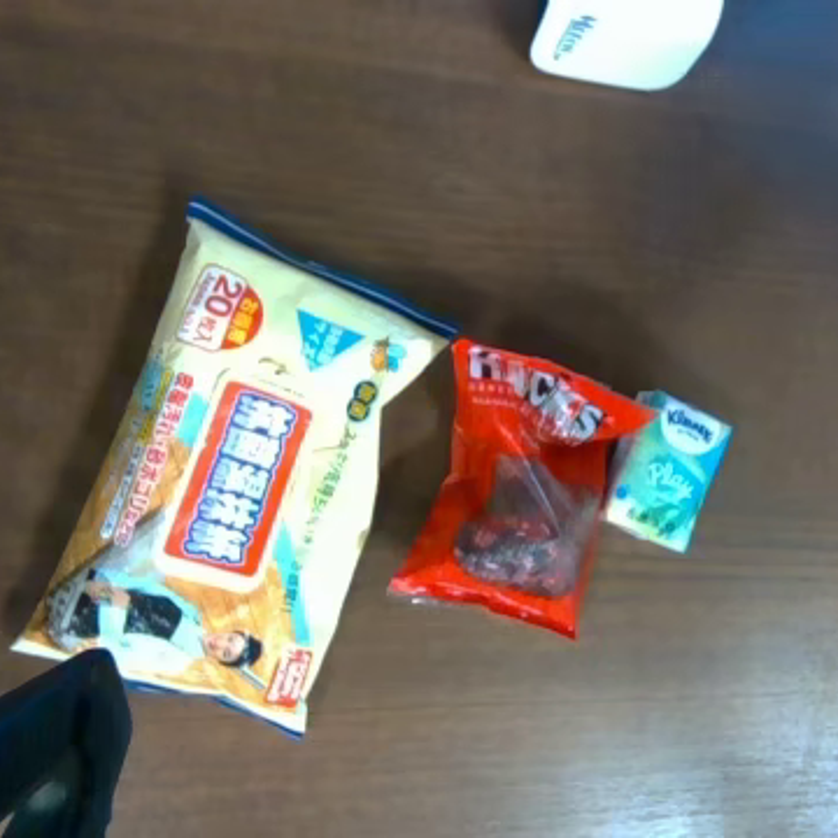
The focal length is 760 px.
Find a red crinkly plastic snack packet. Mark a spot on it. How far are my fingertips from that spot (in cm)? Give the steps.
Where the fingertips would meet: pixel (495, 688), depth ≈ 9.5 cm
Red crinkly plastic snack packet: pixel (503, 550), depth ≈ 36.2 cm
Ahead = object depth - fingertip depth = 36.2 - 9.5 = 26.7 cm
Right of the fingertips ≈ 0.1 cm
Down from the fingertips ≈ 2.8 cm
Distance = √(ahead² + right² + down²) = √(26.7² + 0.1² + 2.8²) = 26.8 cm
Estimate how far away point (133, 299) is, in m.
0.368
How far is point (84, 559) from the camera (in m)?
0.333
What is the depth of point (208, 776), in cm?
37.1
